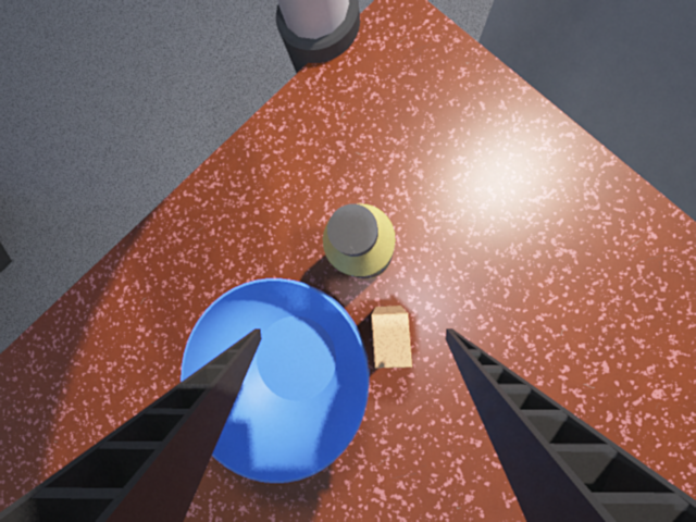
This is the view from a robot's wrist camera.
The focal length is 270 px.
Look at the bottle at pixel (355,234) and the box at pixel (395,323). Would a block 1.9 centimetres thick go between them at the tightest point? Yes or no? yes
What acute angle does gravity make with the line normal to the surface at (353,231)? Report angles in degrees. about 0 degrees
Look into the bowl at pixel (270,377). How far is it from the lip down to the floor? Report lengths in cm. about 5.9 centimetres
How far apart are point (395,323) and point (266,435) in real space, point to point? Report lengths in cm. about 16.6 centimetres
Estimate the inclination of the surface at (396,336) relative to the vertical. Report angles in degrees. about 90 degrees
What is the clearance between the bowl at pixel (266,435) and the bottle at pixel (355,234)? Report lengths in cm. about 2.3 centimetres
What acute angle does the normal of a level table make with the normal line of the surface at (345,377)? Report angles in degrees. about 40 degrees
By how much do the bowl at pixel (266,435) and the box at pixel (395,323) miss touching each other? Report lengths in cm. about 0.7 centimetres
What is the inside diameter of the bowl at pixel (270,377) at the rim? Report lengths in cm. about 14.9 centimetres
